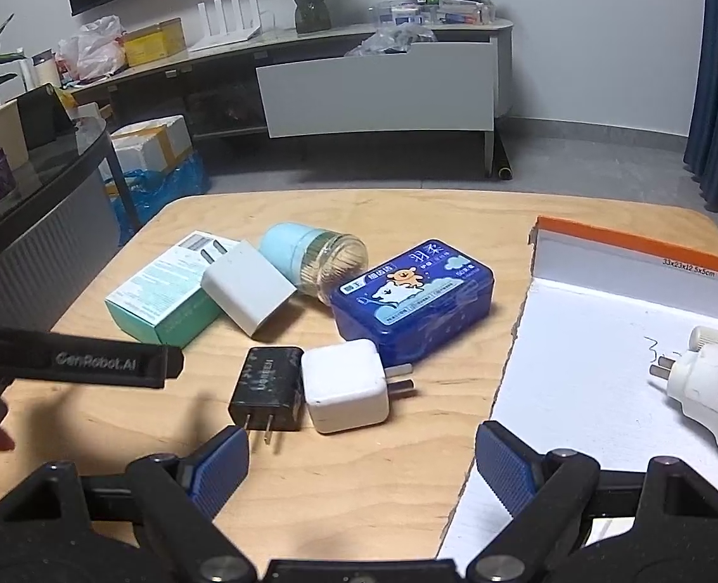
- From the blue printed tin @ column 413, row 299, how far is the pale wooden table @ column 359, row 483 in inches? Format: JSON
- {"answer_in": 4.1}
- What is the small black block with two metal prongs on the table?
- It is a black plug-in power adapter.
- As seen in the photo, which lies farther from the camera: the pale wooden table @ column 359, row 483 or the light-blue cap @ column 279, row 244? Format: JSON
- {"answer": "light-blue cap"}
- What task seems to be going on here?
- Probably moving chargers into a shallow box
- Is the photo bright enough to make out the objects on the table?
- Yes, the indoor lighting is bright enough to see the tabletop objects clearly.
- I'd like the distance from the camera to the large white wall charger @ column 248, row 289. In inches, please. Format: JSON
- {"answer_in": 11.4}
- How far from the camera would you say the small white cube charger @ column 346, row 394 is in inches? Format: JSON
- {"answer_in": 8.7}
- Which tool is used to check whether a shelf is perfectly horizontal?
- A spirit level
